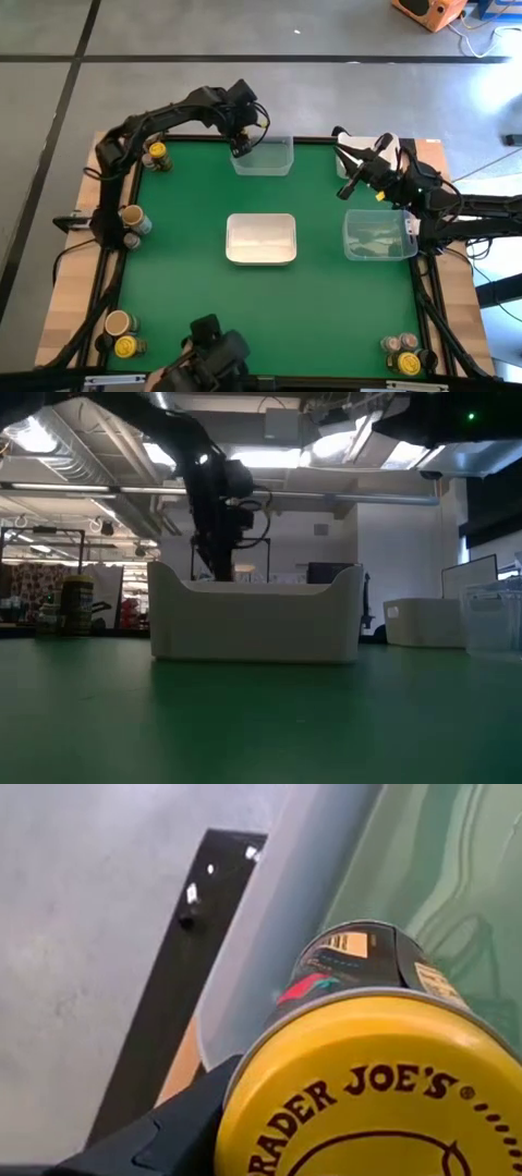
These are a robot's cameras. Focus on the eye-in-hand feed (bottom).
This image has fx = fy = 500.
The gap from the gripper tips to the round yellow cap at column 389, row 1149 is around 4 centimeters.
